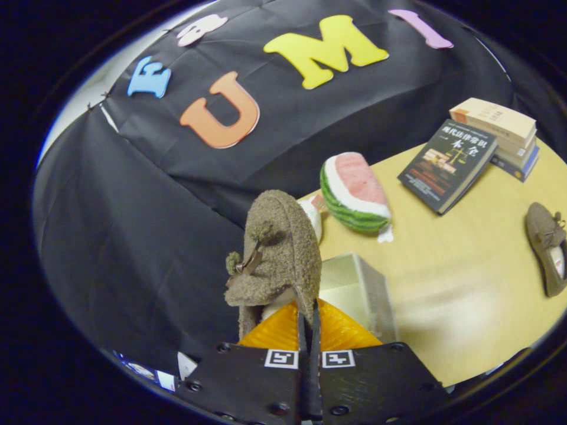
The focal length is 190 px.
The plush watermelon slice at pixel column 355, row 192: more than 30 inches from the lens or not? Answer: nope
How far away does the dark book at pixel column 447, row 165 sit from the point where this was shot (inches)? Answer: 12.5
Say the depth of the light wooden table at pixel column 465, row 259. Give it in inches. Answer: 9.2
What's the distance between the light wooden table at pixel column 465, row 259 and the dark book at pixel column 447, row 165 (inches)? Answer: 10.3
